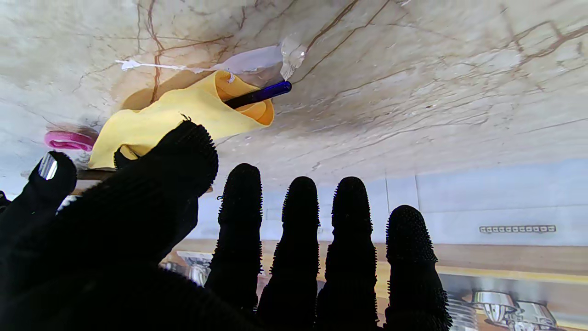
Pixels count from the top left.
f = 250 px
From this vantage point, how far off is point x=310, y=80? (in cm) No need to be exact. About 14 centimetres.
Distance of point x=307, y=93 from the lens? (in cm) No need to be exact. About 15 centimetres.
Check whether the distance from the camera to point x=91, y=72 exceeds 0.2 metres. No.
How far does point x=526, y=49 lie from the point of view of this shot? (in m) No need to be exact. About 0.11 metres.
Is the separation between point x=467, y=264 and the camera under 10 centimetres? No.
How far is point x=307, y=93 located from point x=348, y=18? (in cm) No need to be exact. About 6 centimetres.
